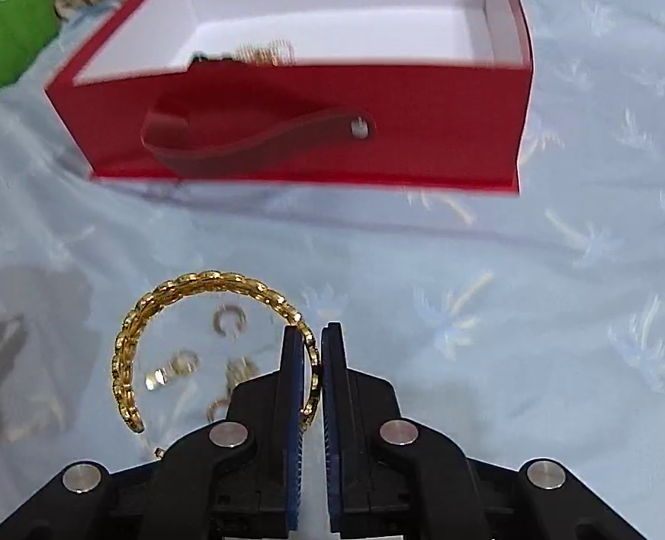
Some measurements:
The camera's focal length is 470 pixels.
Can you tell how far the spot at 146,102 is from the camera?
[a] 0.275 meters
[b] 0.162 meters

a

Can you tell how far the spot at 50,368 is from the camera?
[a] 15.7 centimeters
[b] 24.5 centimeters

b

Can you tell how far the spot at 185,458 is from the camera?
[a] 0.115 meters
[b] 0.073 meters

b

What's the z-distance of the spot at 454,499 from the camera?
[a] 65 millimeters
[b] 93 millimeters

a

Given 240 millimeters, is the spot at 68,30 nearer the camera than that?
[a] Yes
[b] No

b

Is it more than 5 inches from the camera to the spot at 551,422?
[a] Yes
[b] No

a

